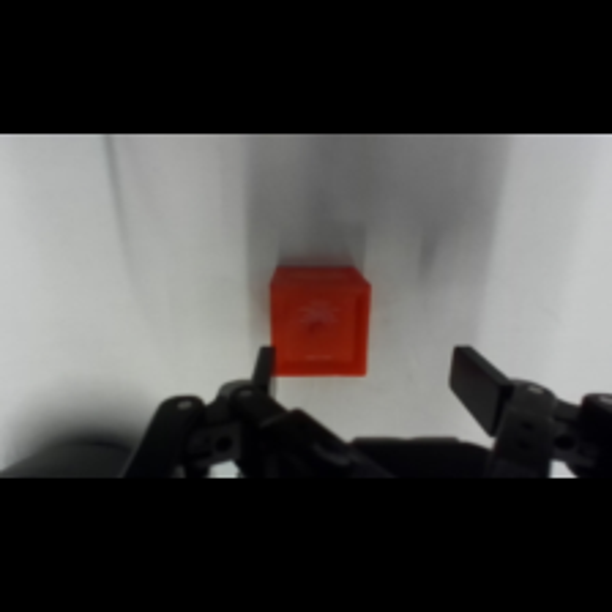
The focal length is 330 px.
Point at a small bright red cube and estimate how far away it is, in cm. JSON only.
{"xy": [321, 315], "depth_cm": 18.3}
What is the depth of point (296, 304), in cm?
18.1
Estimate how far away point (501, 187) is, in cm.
20.7
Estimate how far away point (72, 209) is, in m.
0.210
